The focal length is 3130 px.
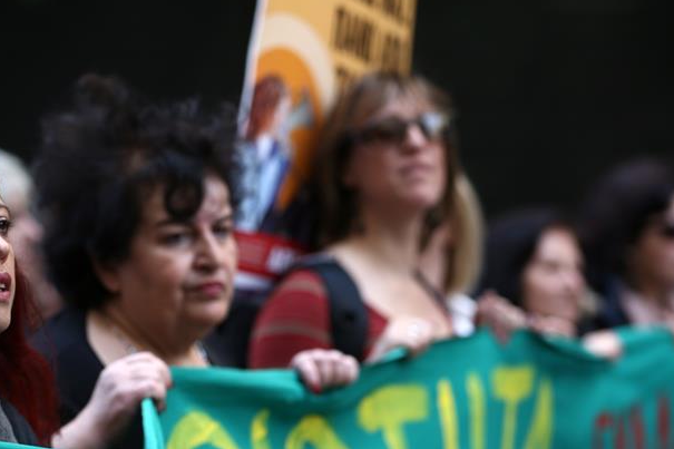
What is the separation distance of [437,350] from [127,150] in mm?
1408

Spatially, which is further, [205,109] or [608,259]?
[608,259]

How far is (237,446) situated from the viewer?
21.6ft

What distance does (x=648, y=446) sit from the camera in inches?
396

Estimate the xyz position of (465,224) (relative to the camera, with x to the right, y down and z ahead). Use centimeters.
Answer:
(39, 0, 949)

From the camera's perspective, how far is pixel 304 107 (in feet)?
29.0

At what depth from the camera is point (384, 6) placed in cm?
952

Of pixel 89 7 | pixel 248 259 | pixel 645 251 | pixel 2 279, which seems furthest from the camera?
pixel 89 7

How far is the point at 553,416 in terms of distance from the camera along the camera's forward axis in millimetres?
9349

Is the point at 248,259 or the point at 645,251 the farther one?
the point at 645,251

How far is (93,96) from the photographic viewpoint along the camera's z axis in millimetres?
7284

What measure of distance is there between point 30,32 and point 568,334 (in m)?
8.30

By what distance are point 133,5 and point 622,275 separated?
6.55m

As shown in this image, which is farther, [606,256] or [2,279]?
[606,256]

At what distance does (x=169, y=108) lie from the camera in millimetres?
7295

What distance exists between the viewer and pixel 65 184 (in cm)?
704

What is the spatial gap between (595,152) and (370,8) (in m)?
9.56

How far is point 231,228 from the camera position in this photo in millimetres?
7044

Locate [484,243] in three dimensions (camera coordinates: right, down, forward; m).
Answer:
(0.55, 0.07, 11.63)

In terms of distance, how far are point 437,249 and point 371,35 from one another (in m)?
0.74

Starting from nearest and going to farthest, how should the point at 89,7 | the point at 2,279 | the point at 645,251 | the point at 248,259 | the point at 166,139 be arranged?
the point at 2,279
the point at 166,139
the point at 248,259
the point at 645,251
the point at 89,7

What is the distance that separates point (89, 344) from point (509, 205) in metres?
12.5

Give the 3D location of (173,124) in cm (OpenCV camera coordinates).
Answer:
(-37, -23, 711)
